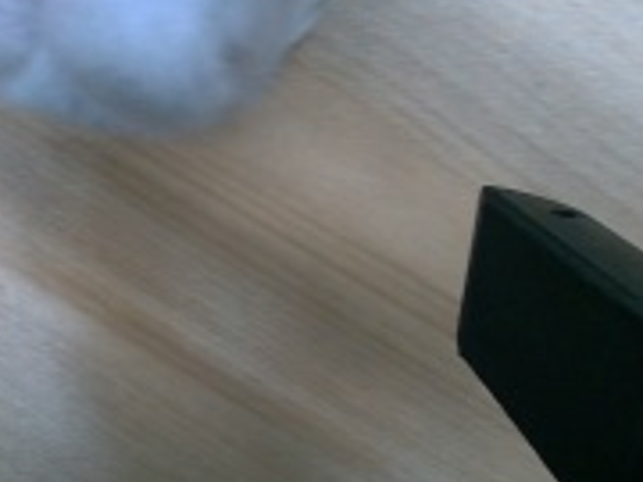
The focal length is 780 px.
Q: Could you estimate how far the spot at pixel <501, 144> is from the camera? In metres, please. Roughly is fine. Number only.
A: 0.13
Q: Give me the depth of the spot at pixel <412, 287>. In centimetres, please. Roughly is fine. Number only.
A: 13
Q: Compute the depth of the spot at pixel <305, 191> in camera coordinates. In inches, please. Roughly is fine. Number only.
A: 5
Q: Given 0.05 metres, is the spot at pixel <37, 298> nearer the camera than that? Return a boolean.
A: false
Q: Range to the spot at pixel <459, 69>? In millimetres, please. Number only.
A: 130
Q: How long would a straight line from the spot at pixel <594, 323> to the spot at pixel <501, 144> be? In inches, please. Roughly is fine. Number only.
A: 2
